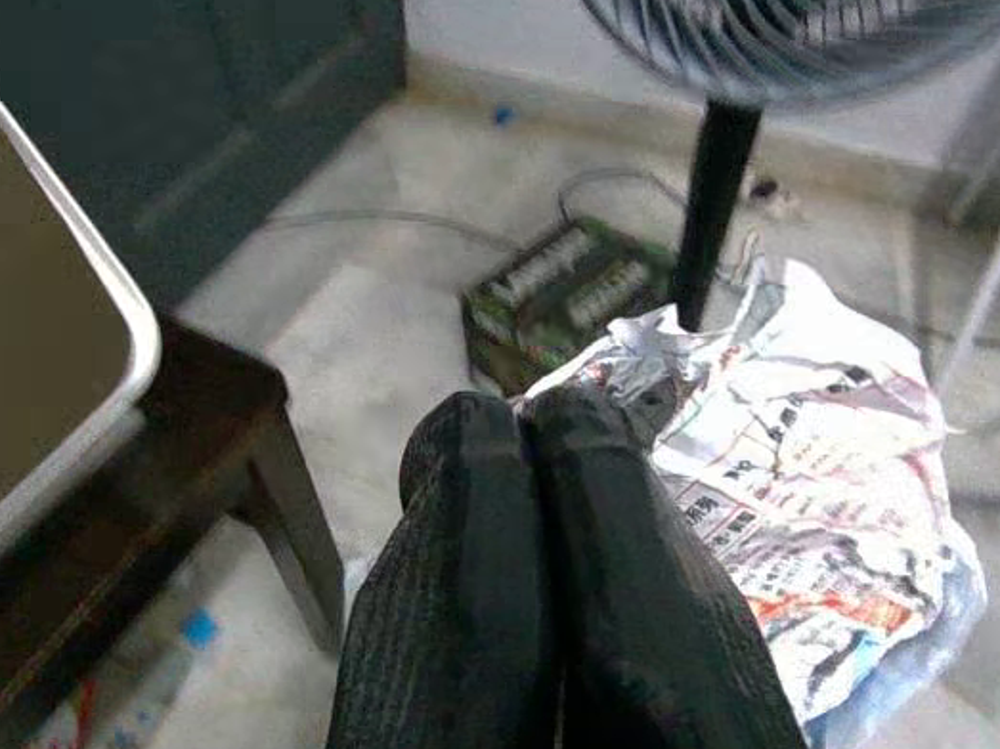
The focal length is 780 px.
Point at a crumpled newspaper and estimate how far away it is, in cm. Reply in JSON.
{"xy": [804, 436], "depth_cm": 11.4}
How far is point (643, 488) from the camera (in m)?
0.073
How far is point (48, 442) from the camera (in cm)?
31.7
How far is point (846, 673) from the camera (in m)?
0.111
